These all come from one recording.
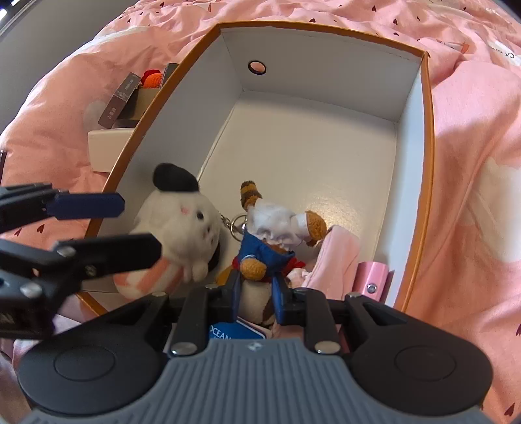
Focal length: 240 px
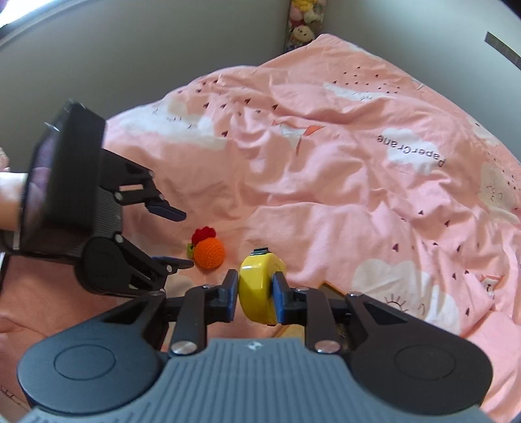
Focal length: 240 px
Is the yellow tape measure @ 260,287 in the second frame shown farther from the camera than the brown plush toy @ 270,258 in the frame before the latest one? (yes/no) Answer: no
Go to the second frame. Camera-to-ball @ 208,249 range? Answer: 29.7 cm
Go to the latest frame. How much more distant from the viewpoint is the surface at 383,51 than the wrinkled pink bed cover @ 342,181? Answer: 73.7 cm
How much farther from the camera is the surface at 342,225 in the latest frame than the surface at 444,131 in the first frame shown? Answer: 12.5 cm
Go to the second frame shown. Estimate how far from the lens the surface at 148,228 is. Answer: 29.2 cm
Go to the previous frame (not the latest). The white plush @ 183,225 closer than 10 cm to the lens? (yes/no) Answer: no
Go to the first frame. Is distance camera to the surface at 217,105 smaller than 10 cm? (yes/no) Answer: no
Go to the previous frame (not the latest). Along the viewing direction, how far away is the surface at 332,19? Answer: 27.6 cm
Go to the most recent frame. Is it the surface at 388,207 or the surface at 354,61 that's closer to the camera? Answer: the surface at 388,207
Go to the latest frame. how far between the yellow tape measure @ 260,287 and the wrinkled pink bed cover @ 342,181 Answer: 31.1 cm
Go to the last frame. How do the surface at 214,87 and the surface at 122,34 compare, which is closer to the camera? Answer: the surface at 214,87
